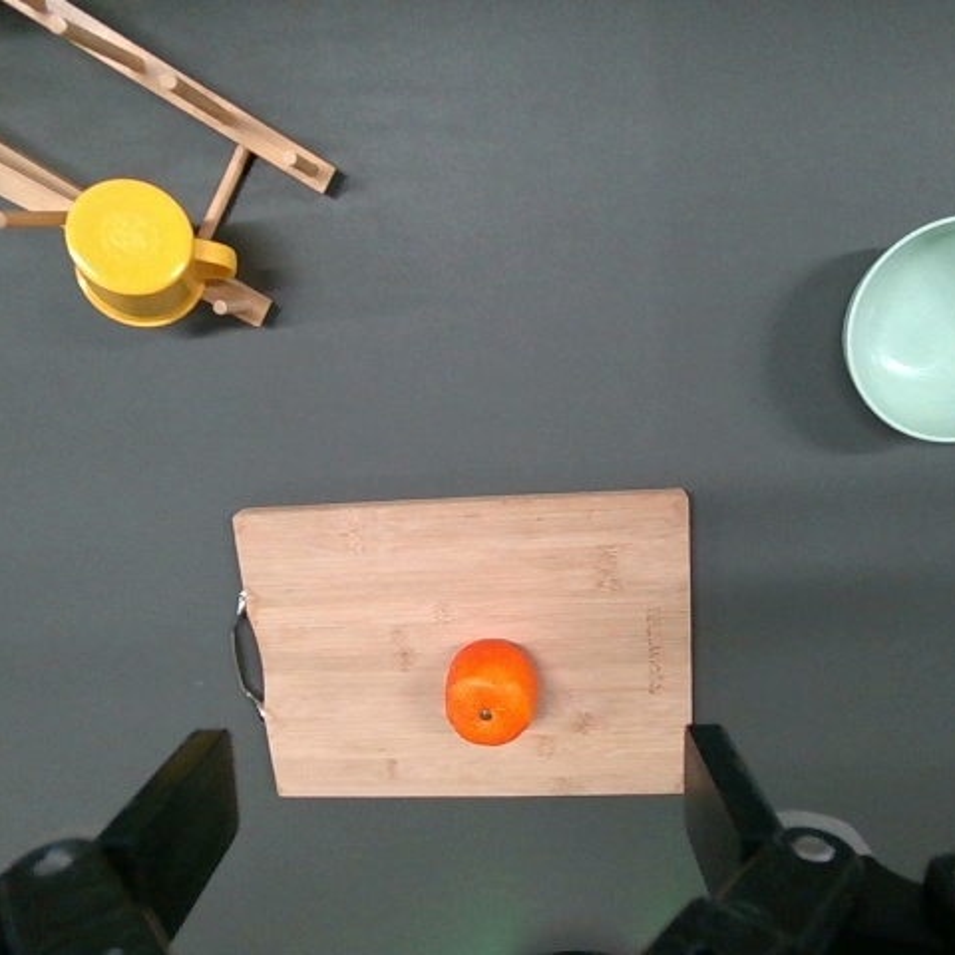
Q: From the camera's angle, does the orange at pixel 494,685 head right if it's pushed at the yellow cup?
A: No
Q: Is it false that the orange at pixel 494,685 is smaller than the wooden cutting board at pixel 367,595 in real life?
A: No
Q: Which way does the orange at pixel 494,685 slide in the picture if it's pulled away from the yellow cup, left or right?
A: Right
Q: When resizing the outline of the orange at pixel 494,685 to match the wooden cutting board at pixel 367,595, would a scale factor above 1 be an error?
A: No
